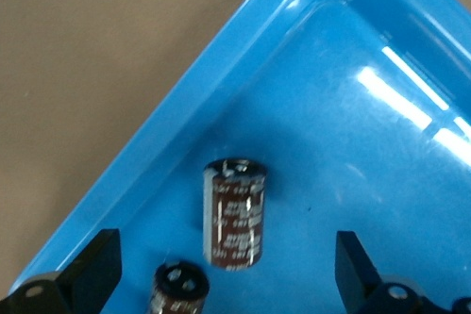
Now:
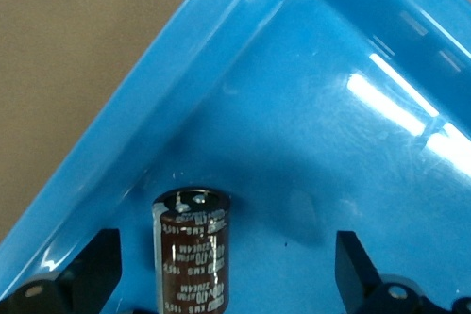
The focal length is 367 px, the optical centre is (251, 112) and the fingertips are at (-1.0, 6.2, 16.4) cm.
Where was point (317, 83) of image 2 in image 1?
[341, 74]
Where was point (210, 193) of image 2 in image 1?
[250, 163]
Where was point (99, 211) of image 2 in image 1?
[160, 175]
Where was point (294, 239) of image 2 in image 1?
[317, 206]
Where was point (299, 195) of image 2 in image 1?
[322, 167]
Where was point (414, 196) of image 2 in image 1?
[422, 174]
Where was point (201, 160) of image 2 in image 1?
[242, 136]
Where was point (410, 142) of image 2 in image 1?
[417, 126]
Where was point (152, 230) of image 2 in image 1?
[202, 191]
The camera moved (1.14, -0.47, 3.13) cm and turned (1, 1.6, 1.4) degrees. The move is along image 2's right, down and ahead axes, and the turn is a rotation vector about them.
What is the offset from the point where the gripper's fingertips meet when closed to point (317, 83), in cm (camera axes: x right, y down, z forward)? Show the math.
Same point in image 1: (341, 74)
Lens distortion: small
Corrected for the turn = (341, 74) rotated by (-1, -1.6, -1.4) degrees = (329, 79)
Disparity in x = 329 - 317 = 12 px
Pixels from centre = 329 - 251 = 78 px
Depth = (focal length * move right - pixels from centre * move ahead) / disparity = (367 * 1.14 - 78 * 3.13) / 12 = (418.38 - 244.14) / 12 = 174.24 / 12 = 14.5 cm
Right of the camera = (x - centre x) * depth / focal length = (317 - 251) * 14.5 / 367 = 2.6 cm
Down from the camera = (y - centre y) * depth / focal length = (83 - 112) * 14.5 / 367 = -1.1 cm
From the fingertips = (right, down, depth) - fingertips = (2.6, -1.1, 14.5) - (-1.0, 6.2, 16.4) = (3.6, -7.3, -1.9) cm
Between the fingers? no
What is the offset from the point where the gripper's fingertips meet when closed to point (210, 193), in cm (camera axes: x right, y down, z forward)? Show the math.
Same point in image 1: (250, 163)
Lens distortion: small
Corrected for the turn = (250, 163) rotated by (-1, -1.6, -1.4) degrees = (241, 170)
Disparity in x = 241 - 210 = 31 px
Pixels from centre = 241 - 251 = -10 px
Depth = (focal length * move right - pixels from centre * move ahead) / disparity = (367 * 1.14 - (-10) * 3.13) / 31 = (418.38 - (-31.3)) / 31 = 449.68 / 31 = 14.5 cm
Right of the camera = (x - centre x) * depth / focal length = (210 - 251) * 14.5 / 367 = -1.6 cm
Down from the camera = (y - centre y) * depth / focal length = (193 - 112) * 14.5 / 367 = 3.2 cm
From the fingertips = (right, down, depth) - fingertips = (-1.6, 3.2, 14.5) - (-1.0, 6.2, 16.4) = (-0.6, -3.0, -1.9) cm
Between the fingers? no
